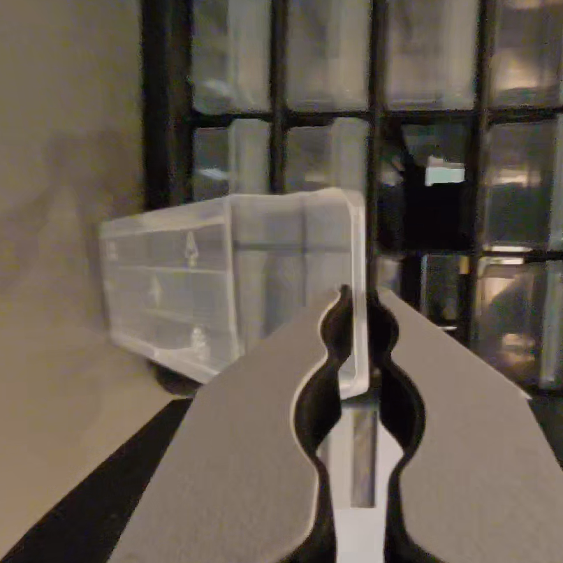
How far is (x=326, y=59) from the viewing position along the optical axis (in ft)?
0.869

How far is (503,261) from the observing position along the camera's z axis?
23.8 centimetres

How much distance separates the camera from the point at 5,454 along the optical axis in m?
0.205

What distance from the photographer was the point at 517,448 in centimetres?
7.8

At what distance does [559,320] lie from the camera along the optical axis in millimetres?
224

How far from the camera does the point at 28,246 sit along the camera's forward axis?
21.9cm

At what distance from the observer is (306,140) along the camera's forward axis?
0.270 meters

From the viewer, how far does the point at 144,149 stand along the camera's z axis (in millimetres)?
288

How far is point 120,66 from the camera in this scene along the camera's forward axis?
0.272m
